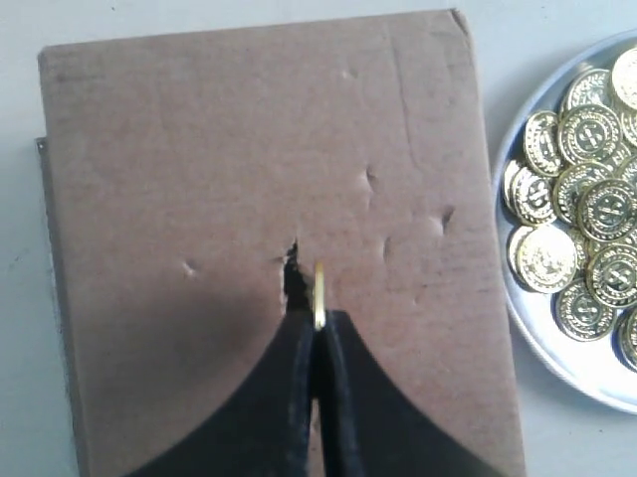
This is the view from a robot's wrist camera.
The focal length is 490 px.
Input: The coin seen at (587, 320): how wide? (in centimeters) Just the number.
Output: 2.4
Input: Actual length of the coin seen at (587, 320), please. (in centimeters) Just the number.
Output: 3.3
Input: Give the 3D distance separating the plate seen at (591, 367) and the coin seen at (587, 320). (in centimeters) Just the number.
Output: 2.5
